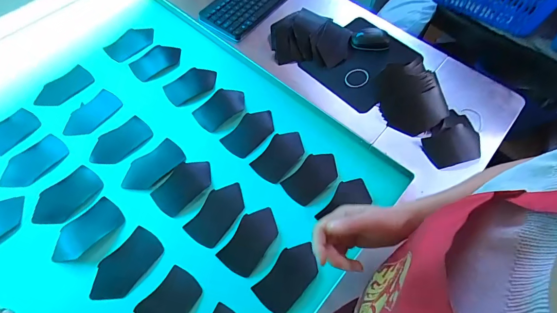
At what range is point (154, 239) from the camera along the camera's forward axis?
22.74 inches

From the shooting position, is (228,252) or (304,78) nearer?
(228,252)

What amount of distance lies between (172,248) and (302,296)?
247 mm

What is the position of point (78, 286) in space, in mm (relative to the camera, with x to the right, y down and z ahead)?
(-347, 225, 544)

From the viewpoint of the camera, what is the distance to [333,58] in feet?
2.49

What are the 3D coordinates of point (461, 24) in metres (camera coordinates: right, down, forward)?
(0.642, -0.463, 1.103)

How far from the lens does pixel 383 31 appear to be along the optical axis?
808 millimetres

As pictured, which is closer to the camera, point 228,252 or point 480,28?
point 228,252

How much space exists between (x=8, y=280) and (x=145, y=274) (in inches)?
9.05

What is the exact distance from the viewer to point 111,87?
742 mm

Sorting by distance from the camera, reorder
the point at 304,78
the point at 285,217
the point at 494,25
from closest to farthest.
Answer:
1. the point at 285,217
2. the point at 304,78
3. the point at 494,25

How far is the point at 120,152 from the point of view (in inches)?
26.25

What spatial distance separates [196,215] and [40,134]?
402 millimetres

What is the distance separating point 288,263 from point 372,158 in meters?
0.28

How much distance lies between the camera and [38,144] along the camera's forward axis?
2.185ft

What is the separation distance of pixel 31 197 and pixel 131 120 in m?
0.23

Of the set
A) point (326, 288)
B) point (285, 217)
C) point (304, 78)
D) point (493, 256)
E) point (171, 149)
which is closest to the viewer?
point (493, 256)

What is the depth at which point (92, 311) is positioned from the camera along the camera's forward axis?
0.53 meters

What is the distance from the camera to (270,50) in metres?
0.80

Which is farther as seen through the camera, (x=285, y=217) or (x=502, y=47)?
(x=502, y=47)

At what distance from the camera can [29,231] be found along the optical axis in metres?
0.58

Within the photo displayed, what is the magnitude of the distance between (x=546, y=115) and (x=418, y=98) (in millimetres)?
792

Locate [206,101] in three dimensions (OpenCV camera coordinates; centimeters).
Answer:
(-16.1, -12.2, 70.0)
